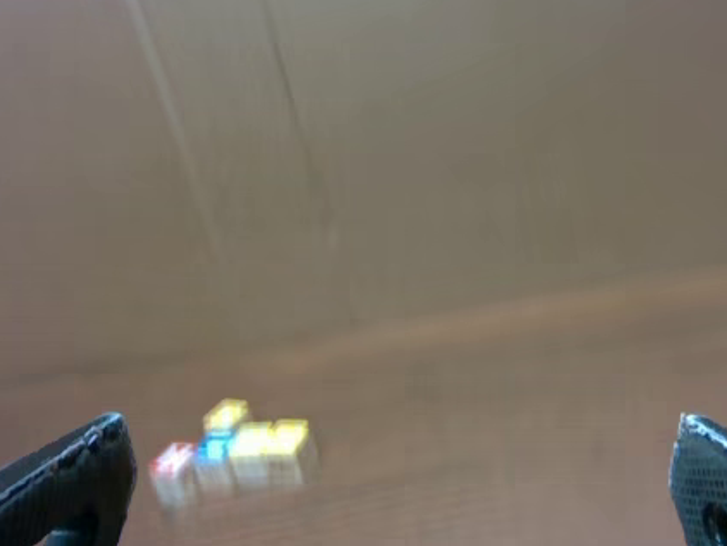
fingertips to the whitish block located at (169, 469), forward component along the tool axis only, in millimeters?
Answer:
249 millimeters in the pointing direction.
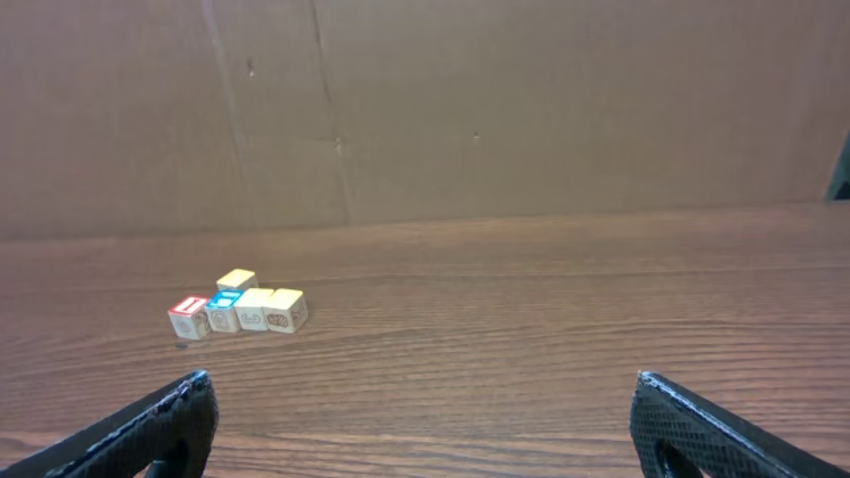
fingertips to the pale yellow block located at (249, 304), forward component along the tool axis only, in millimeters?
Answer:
281 millimeters in the pointing direction.
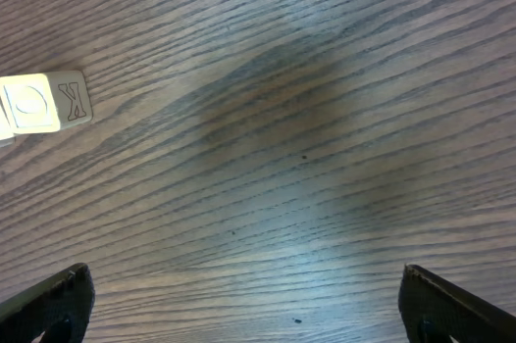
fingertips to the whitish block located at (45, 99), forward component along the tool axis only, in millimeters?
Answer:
88 millimeters in the pointing direction.
